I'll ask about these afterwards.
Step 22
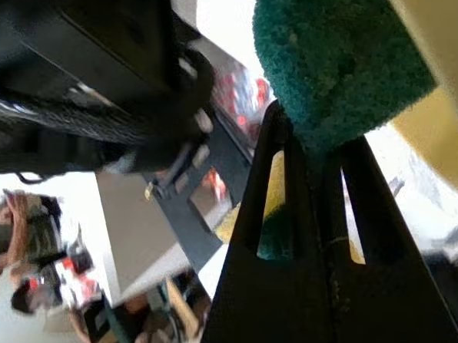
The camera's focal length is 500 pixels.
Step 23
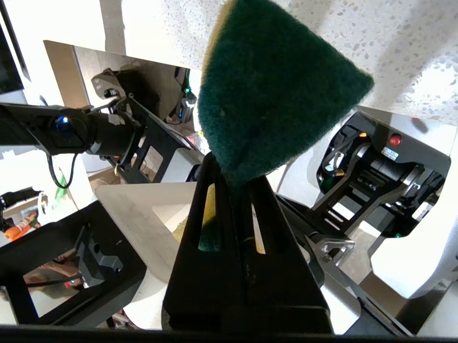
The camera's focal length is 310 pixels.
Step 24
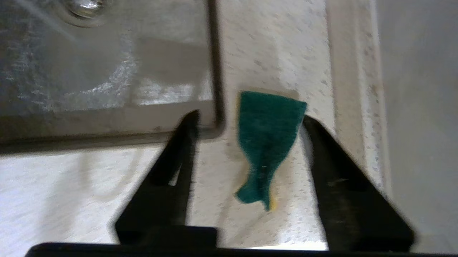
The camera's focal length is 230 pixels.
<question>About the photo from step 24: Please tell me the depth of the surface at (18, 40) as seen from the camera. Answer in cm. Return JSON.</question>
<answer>{"result_cm": 22.2}</answer>
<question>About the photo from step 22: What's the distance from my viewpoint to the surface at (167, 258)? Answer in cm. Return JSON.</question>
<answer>{"result_cm": 180.1}</answer>
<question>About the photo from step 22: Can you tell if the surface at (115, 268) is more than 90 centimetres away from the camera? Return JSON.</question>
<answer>{"result": true}</answer>
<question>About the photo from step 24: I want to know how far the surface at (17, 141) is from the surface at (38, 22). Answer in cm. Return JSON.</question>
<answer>{"result_cm": 11.8}</answer>
